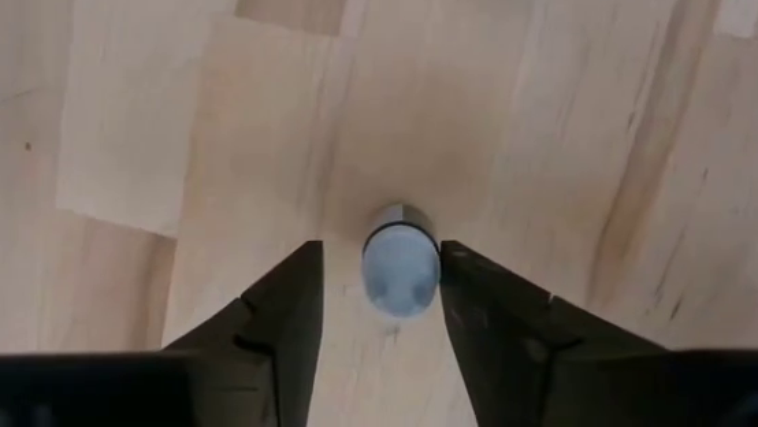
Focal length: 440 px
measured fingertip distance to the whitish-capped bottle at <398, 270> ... 1.4 cm
